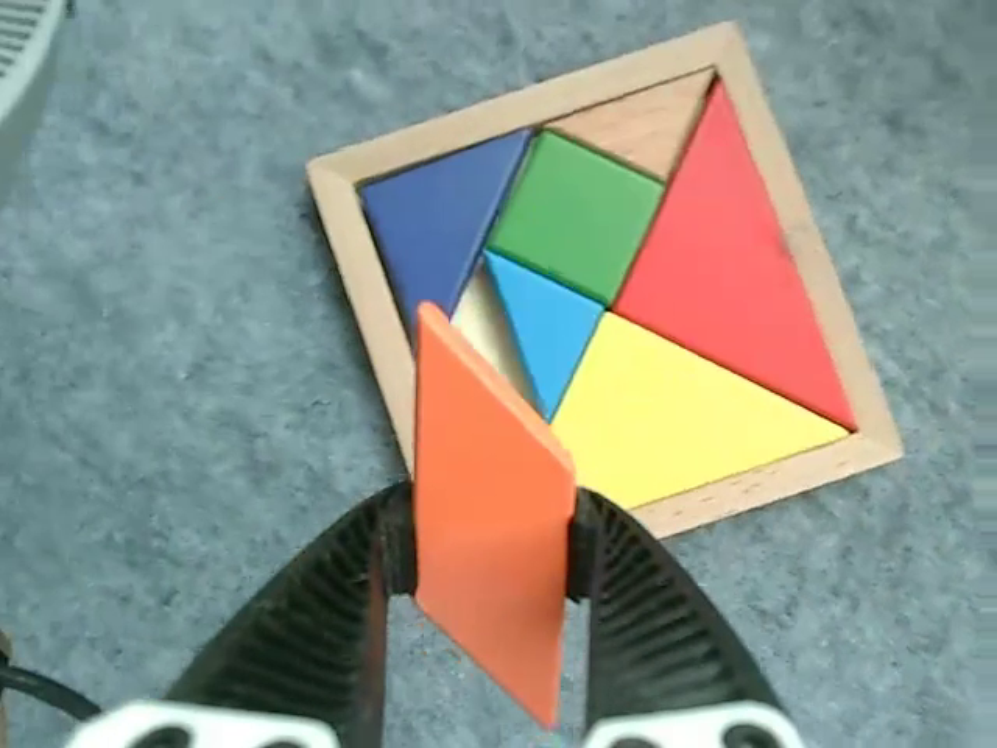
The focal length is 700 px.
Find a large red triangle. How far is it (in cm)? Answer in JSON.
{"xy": [714, 284], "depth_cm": 17.9}
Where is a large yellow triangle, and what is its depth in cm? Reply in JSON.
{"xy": [656, 421], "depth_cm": 17.6}
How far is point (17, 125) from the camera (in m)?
0.115
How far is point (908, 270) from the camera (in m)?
0.191
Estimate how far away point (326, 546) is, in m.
0.104
